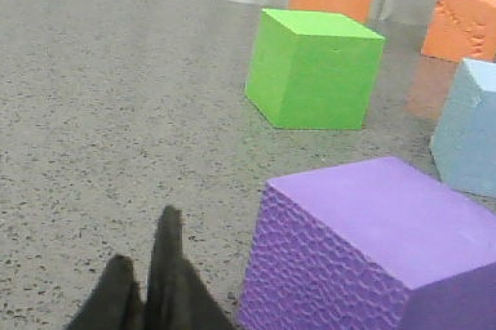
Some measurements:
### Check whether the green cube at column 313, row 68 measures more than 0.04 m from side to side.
yes

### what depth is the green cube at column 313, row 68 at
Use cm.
38.7 cm

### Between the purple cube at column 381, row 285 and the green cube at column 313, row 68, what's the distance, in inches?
9.4 in

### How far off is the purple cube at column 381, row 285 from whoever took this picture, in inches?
6.6 in

